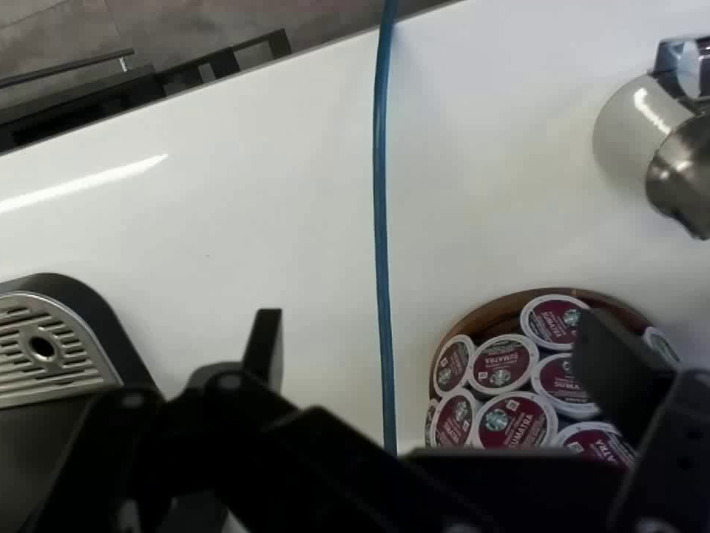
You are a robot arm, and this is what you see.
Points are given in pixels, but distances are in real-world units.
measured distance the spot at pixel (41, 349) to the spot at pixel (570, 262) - 47 centimeters
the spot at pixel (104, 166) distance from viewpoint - 44 centimeters
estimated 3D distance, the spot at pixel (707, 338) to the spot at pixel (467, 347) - 19 centimeters
